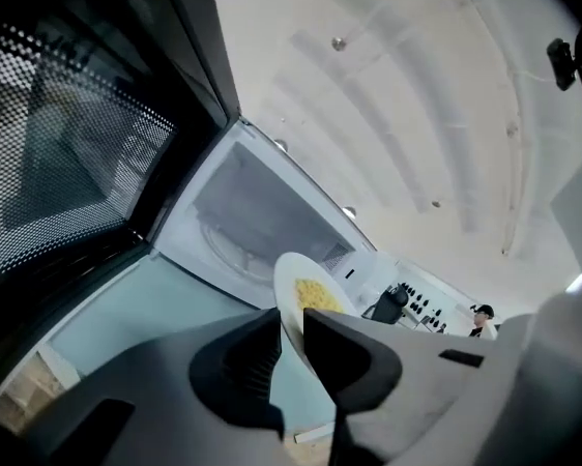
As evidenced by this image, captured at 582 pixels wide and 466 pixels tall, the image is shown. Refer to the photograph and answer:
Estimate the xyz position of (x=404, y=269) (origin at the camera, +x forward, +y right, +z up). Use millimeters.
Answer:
(5539, 4670, -1521)

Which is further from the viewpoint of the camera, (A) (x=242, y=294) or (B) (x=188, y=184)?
(A) (x=242, y=294)

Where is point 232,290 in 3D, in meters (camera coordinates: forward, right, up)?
(0.261, -0.104, -0.103)

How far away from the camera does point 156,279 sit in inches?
7.21

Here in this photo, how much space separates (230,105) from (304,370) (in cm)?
40.9

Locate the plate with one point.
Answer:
(288,279)

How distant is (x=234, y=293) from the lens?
0.263 metres

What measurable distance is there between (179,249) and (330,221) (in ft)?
0.829

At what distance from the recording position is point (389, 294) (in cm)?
137.9

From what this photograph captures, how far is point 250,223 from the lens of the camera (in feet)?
1.649

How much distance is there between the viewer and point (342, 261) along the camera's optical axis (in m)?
0.308

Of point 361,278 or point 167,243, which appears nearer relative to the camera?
point 167,243

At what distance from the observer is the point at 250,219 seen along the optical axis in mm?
499

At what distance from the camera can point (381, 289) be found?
30.7 cm

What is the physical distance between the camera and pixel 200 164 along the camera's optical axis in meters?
0.176

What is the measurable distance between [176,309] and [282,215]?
0.402m

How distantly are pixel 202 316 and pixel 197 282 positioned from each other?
0.069 m
